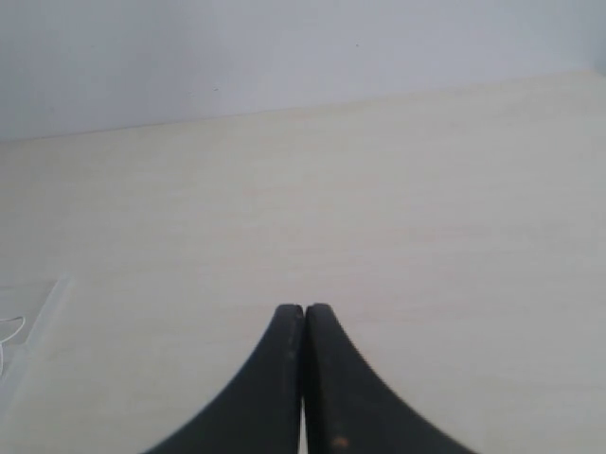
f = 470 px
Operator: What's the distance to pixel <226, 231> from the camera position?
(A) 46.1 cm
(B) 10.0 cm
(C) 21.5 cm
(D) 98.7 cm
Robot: A
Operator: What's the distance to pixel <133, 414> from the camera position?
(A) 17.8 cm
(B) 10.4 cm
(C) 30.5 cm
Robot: C
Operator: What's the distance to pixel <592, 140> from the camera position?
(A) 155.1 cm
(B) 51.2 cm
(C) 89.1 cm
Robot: B
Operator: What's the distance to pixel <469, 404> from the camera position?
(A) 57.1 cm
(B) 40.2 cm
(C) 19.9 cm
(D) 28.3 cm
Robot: D
